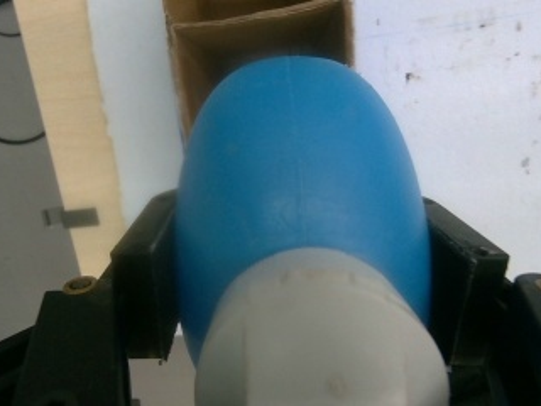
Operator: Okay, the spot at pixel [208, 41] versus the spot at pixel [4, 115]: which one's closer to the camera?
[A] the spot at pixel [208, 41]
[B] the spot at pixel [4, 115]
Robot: [A]
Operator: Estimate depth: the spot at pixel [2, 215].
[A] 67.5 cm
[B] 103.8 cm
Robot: [B]
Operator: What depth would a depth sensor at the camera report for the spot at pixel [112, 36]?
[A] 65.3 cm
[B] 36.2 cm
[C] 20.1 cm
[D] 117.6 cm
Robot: [B]
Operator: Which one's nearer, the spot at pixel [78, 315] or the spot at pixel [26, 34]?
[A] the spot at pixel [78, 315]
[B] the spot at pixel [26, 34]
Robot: [A]
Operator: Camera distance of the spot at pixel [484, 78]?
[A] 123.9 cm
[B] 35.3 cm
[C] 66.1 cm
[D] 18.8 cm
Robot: [B]
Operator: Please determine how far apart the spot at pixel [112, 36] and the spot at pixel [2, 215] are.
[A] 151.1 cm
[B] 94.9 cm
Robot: [B]
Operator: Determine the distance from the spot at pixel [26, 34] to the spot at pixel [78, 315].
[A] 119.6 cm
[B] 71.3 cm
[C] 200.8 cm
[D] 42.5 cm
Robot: [D]
